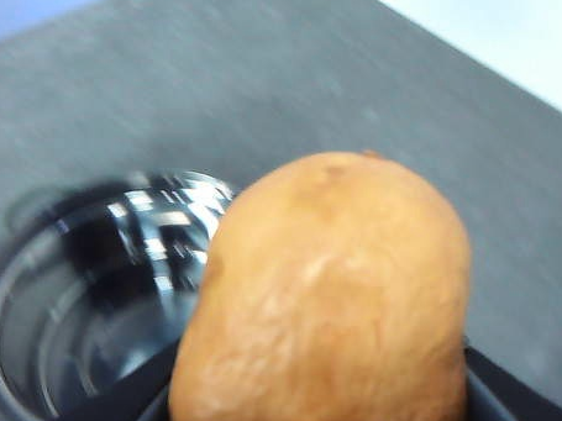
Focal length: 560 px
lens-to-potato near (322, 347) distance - 8.1 cm.
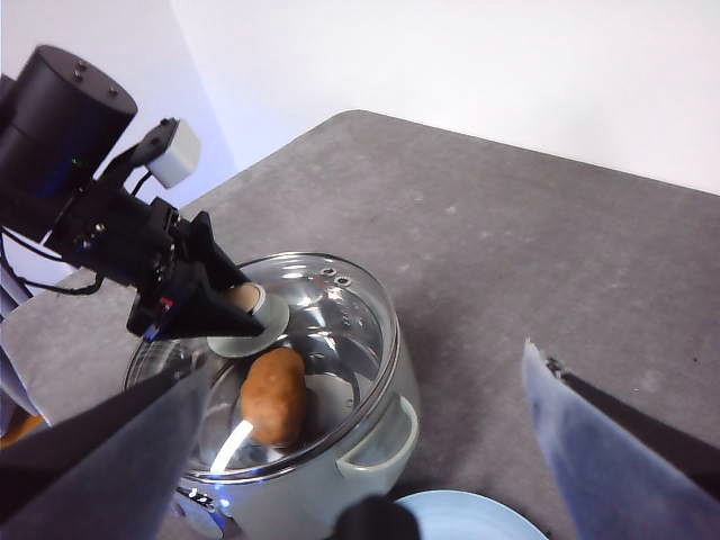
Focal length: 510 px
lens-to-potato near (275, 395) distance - 44.5 cm.
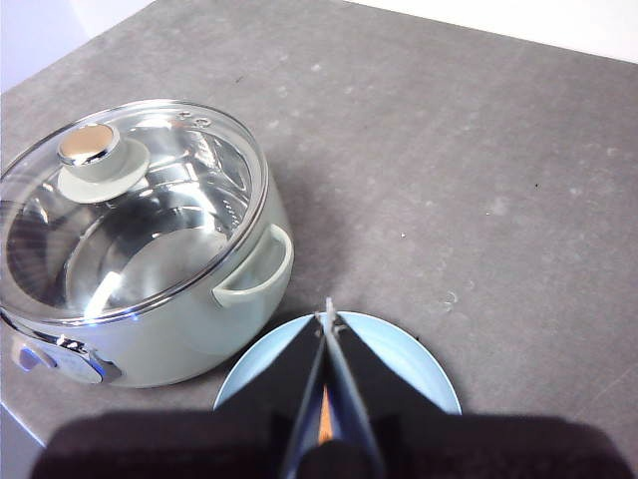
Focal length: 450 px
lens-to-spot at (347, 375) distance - 9.2 cm.
